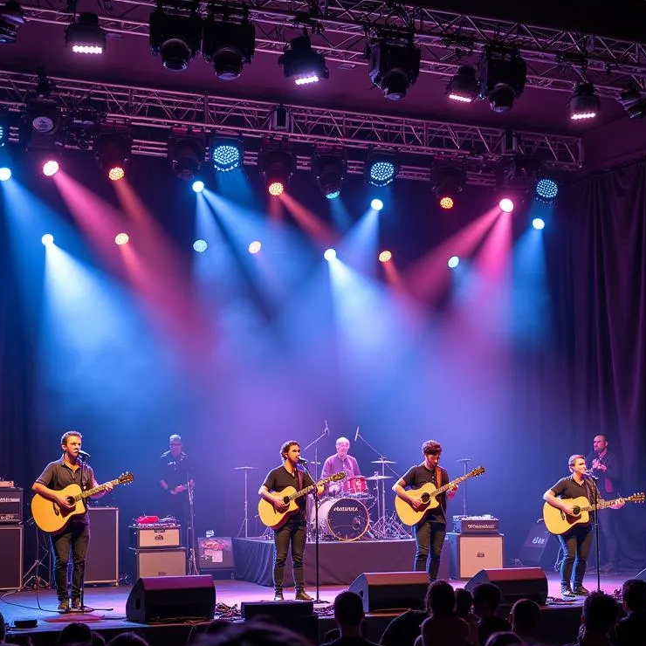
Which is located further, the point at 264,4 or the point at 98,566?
the point at 98,566

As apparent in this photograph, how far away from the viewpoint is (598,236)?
17.6m

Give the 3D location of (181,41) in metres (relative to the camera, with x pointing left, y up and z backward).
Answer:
(1.40, 2.77, -10.64)

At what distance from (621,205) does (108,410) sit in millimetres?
8606

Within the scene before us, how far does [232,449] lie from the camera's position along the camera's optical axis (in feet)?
55.9

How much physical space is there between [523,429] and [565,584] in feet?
21.7

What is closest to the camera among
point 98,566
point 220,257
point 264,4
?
point 264,4

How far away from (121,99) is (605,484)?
9.02 m

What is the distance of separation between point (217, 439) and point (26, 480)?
10.2 ft

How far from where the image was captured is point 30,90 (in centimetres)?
1425

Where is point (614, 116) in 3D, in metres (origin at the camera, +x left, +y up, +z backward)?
(-4.57, 3.23, -16.91)

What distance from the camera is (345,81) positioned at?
1508 centimetres

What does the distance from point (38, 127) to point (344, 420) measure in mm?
6895

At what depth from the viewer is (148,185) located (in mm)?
16603

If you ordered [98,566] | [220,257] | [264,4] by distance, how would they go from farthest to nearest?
[220,257], [98,566], [264,4]

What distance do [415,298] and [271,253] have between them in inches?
105

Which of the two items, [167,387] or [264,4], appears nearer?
[264,4]

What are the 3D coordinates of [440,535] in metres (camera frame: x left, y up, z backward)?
(-1.39, -2.51, -12.51)

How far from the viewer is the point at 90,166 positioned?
53.1 feet

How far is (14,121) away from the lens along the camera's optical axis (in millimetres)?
14428

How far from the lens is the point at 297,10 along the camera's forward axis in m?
11.4

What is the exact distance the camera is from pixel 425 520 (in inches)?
489

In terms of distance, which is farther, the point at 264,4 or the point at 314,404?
the point at 314,404
